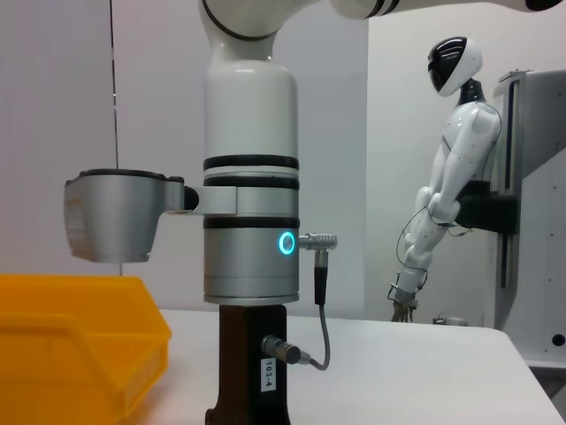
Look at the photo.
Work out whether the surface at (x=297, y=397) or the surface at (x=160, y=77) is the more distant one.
surface at (x=160, y=77)
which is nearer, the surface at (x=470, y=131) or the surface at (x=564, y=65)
surface at (x=470, y=131)
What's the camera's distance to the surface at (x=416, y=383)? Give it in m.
0.588
